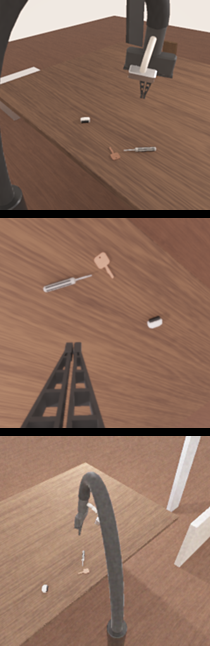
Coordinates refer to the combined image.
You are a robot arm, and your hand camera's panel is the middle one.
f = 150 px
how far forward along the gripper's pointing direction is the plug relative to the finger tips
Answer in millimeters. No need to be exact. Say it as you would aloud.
two hundred thirty-five millimetres
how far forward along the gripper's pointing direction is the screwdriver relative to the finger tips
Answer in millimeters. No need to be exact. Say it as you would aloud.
one hundred eighty-seven millimetres
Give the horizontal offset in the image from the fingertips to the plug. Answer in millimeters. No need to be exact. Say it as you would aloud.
one hundred ninety-eight millimetres to the right
